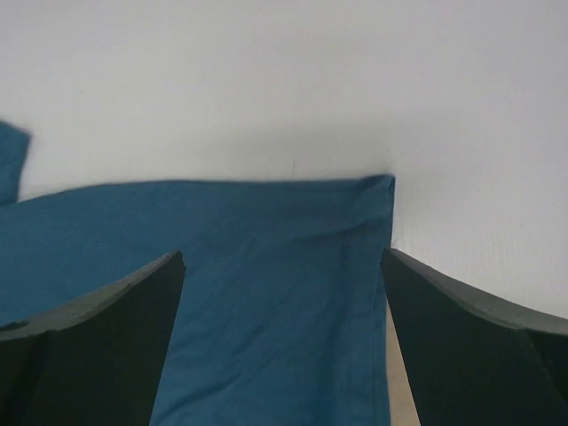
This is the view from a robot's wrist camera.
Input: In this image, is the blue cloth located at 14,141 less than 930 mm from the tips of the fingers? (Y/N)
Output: Y.
